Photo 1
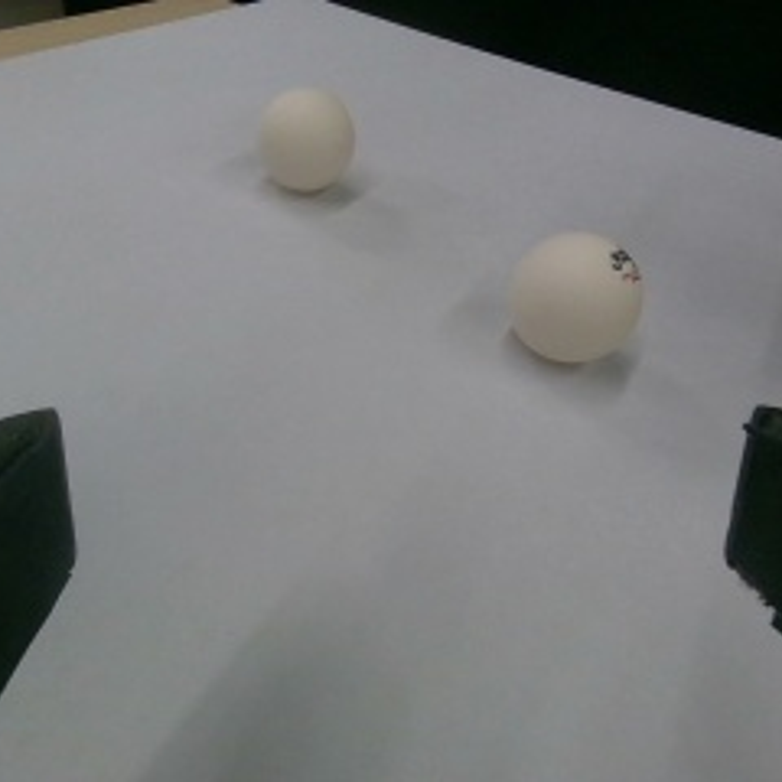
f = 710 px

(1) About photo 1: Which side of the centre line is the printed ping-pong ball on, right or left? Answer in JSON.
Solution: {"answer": "right"}
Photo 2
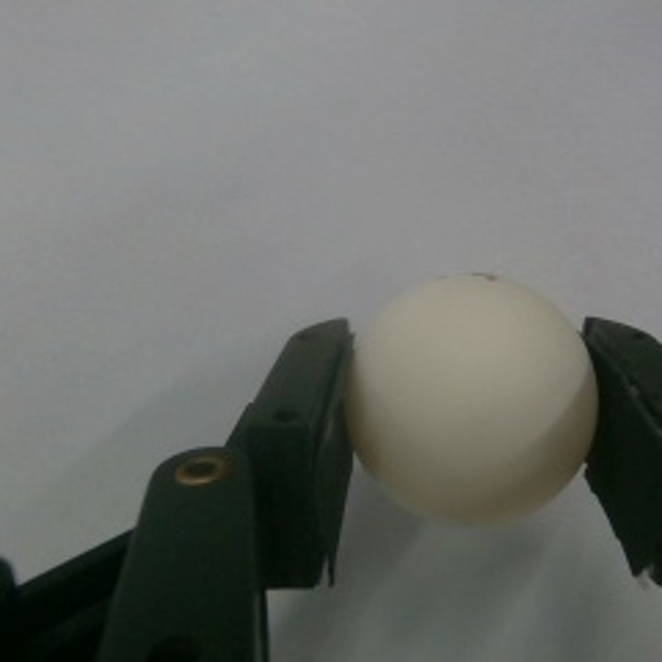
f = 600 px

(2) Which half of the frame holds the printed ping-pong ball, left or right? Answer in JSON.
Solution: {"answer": "right"}
